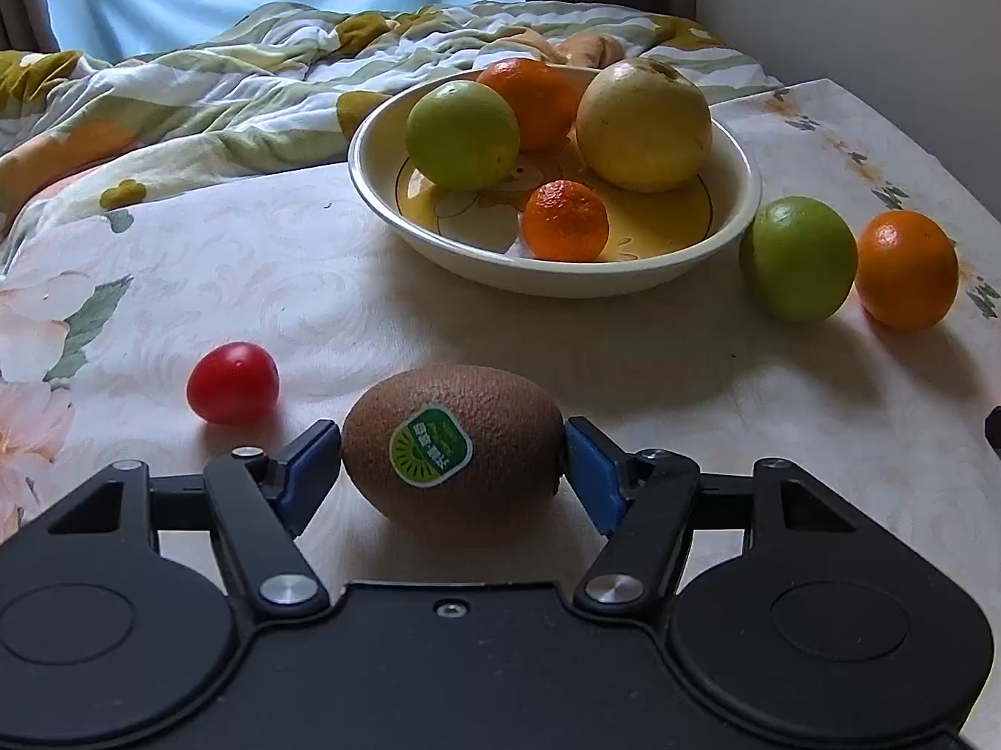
The kiwi measures 54 millimeters across.
From the viewpoint of this photo, the kiwi is 122 millimeters away.
In camera coordinates, the green fruit @ (798, 254) has a depth of 183 millimeters.
